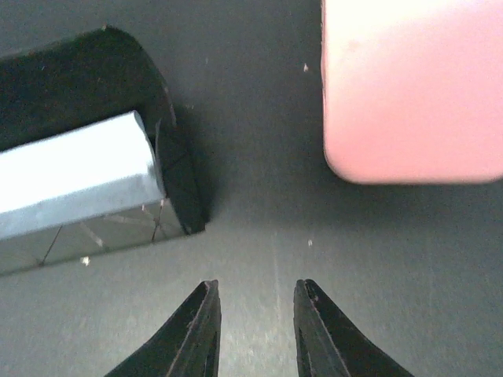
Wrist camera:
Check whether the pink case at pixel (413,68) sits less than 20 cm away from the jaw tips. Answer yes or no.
yes
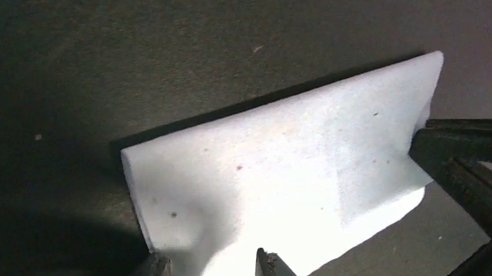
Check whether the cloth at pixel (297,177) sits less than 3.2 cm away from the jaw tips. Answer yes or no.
no
